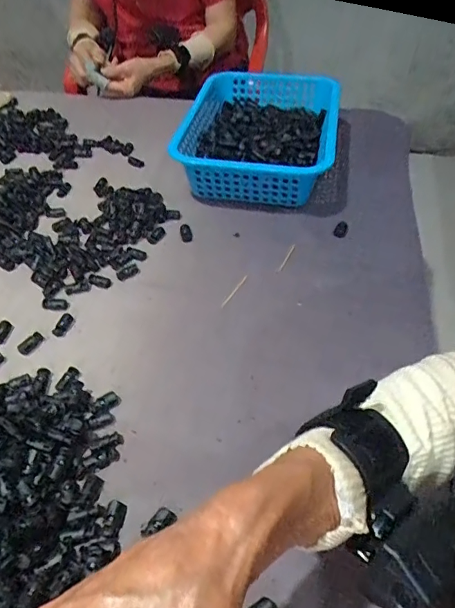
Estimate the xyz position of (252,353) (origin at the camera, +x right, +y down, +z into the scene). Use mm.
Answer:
(27, 52, 495)

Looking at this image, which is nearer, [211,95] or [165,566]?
[165,566]

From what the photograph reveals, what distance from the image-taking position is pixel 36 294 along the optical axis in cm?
55.7

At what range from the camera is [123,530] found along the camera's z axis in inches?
14.93

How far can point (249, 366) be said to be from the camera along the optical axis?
1.583ft

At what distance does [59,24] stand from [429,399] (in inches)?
64.92

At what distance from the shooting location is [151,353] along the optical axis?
0.49 metres

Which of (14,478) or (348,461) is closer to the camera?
(348,461)

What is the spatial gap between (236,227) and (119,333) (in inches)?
8.65

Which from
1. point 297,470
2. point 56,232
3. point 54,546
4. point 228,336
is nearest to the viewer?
point 297,470

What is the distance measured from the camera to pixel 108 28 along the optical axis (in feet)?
3.63

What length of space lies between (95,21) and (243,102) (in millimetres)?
575

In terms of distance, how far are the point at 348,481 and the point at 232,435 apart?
0.731 feet

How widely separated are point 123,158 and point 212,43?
0.41m

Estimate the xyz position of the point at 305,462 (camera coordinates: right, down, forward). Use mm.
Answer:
(36, 73, 216)

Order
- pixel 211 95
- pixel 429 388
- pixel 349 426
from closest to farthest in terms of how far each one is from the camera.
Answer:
1. pixel 349 426
2. pixel 429 388
3. pixel 211 95

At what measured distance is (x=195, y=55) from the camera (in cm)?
104.5

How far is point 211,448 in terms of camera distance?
1.391 feet

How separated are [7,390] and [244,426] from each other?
23.0cm

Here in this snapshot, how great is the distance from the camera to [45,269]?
57.5 centimetres

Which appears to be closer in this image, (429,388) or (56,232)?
(429,388)

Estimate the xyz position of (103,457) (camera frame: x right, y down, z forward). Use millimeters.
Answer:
(-109, 134, 412)

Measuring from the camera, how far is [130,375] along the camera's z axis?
475mm
